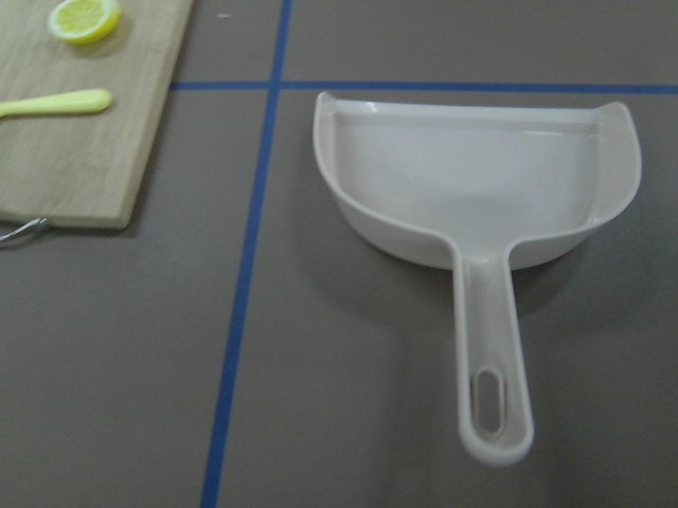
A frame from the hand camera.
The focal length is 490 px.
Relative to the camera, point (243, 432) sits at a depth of 0.324 meters.
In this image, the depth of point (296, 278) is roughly 0.366 meters.
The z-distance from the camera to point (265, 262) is 0.374 meters.
